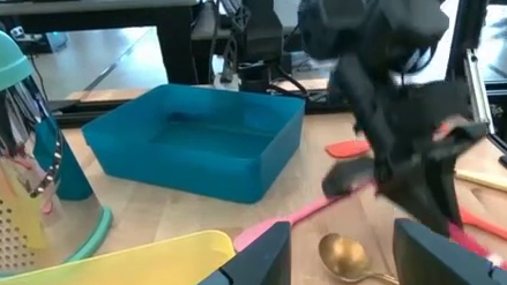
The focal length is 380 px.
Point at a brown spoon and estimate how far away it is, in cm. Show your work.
Pixel: (345, 261)
Edge pixels: (342, 279), (367, 255)
Span in pixels = √((367 - 342)² + (279 - 255)²) = 35 px
Physical span ≈ 3.3 cm
Depth = focal length × physical span / span in pixels = 380 × 3.3 / 35 = 35.8 cm
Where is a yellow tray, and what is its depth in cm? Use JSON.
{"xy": [128, 280], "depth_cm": 30.7}
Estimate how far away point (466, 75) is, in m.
0.65
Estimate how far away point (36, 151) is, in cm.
33.4
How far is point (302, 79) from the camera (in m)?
0.76
